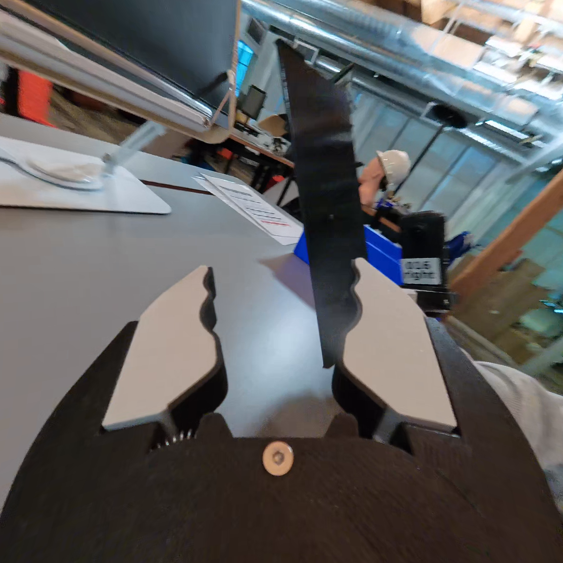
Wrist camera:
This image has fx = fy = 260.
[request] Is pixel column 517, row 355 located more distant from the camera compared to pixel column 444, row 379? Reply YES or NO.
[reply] YES.
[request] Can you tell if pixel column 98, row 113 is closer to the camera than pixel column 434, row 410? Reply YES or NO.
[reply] NO.
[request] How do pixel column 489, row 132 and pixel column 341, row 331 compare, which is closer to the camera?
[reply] Pixel column 341, row 331.
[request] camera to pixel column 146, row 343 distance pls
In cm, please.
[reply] 8.0 cm.
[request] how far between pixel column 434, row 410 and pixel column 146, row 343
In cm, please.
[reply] 8.3 cm.
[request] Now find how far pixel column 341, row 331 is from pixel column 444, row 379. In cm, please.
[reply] 9.7 cm.
